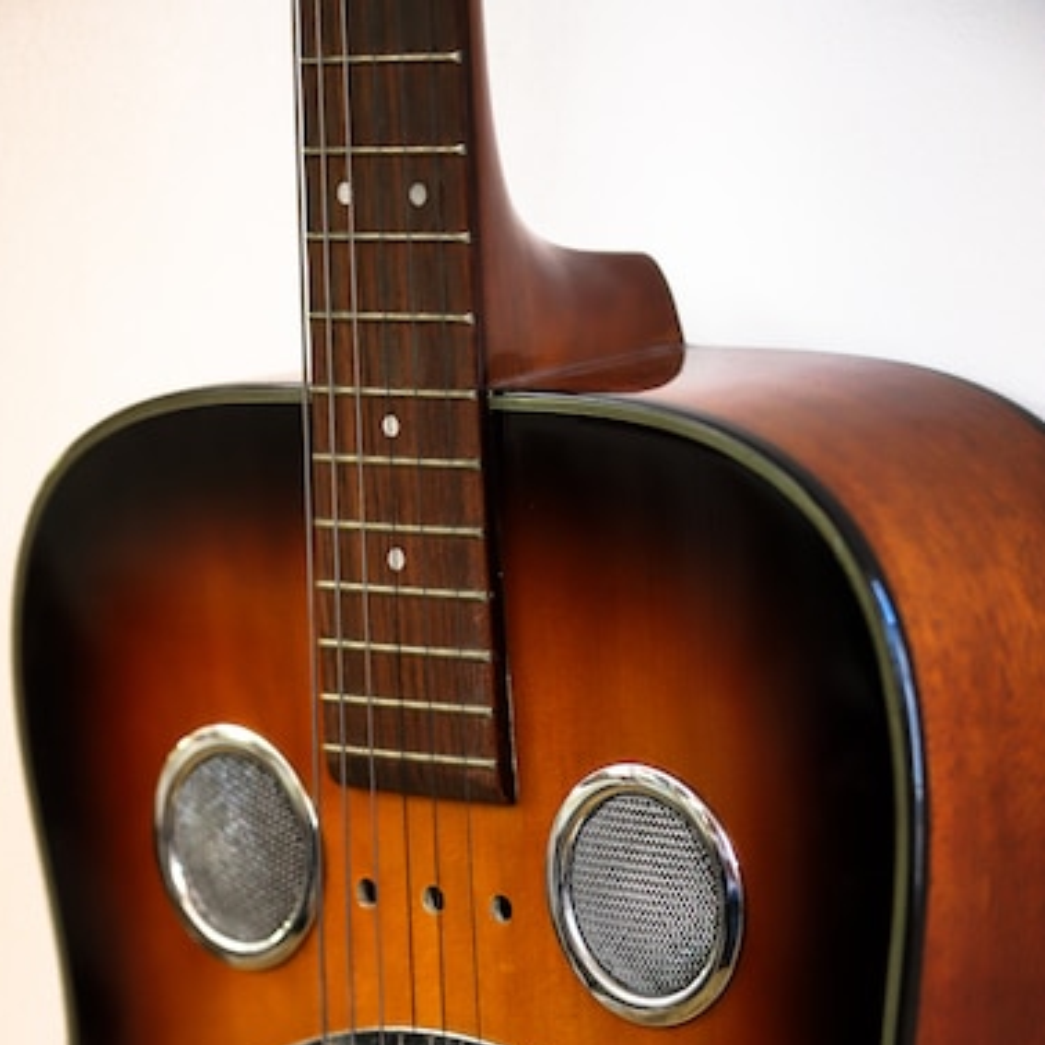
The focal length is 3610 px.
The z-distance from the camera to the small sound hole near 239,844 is 912 mm.
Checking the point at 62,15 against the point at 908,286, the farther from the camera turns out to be the point at 62,15.
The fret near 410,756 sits 864 mm from the camera.
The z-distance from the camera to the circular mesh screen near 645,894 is 832 mm.
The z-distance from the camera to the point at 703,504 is 803 mm.
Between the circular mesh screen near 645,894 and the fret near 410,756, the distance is 72 mm.
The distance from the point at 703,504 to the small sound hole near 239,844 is 173 mm.
